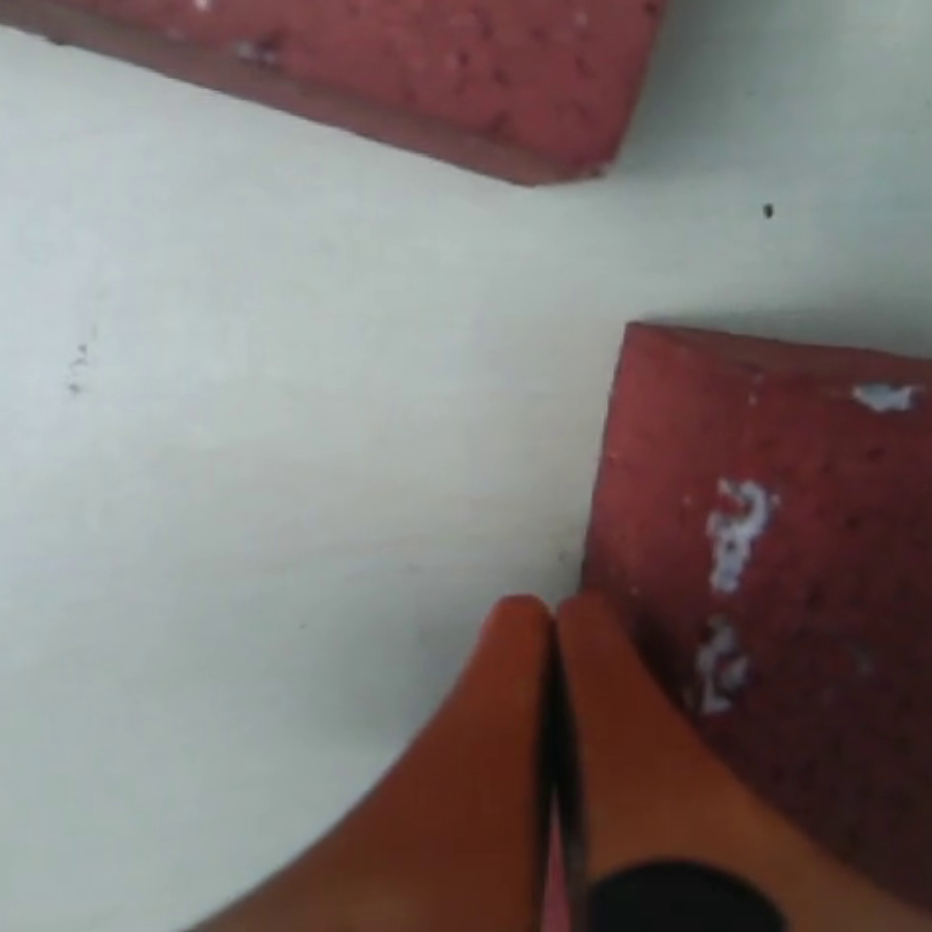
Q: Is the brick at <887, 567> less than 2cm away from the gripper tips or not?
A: No.
